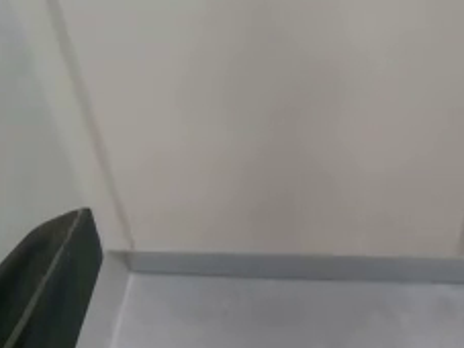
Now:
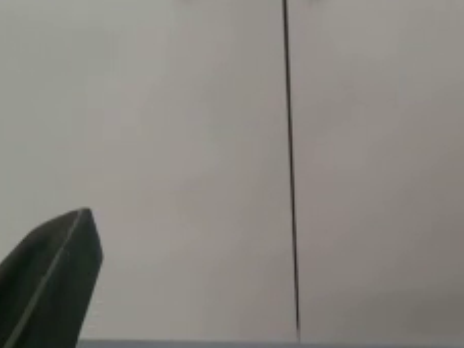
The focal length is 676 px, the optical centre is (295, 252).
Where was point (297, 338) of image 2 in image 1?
[461, 254]
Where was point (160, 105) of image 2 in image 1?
[404, 19]
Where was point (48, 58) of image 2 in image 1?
out of view
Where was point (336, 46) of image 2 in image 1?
out of view
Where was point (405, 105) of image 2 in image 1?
out of view
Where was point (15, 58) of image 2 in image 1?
out of view
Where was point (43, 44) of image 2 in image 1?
out of view
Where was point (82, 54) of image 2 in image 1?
out of view
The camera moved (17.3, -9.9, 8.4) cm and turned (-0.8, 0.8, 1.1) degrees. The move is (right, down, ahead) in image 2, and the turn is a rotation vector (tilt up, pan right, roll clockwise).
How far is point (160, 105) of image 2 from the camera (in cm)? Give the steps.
In image 1: (404, 19)
Lens distortion: small
Corrected for the turn = (404, 19) rotated by (0.8, -0.8, -1.1) degrees = (390, 7)
Shift in x = 390 - 160 = 230 px
Pixels from centre = 390 - 295 = 95 px
Depth = (focal length * move right - pixels from centre * move ahead) / shift = (676 * 17.3 - 95 * 8.4) / 230 = (11694.8 - 798) / 230 = 10896.8 / 230 = 47.4 cm
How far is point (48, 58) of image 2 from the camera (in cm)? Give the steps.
In image 1: out of view, so can't triangulate
Depth: about 44.0 cm
